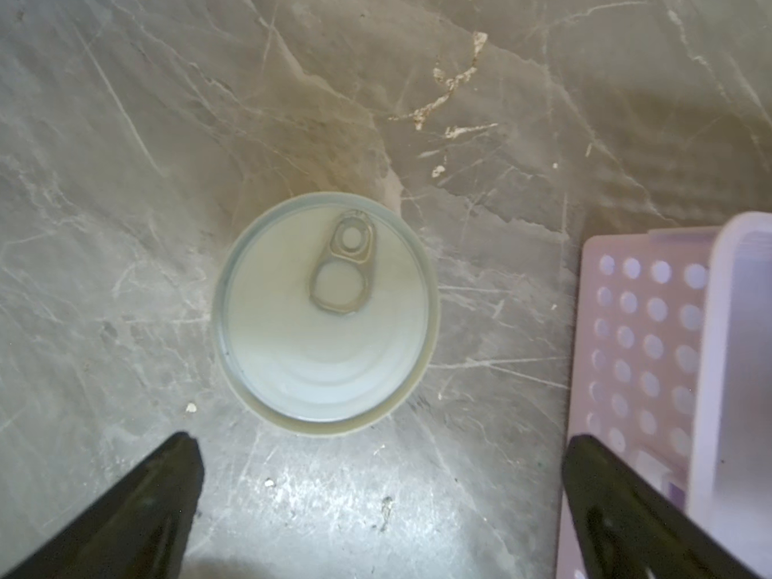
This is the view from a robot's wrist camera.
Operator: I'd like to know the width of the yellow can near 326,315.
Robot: 75 mm
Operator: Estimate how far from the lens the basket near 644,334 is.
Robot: 163 mm
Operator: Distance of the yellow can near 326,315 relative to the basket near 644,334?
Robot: 136 mm
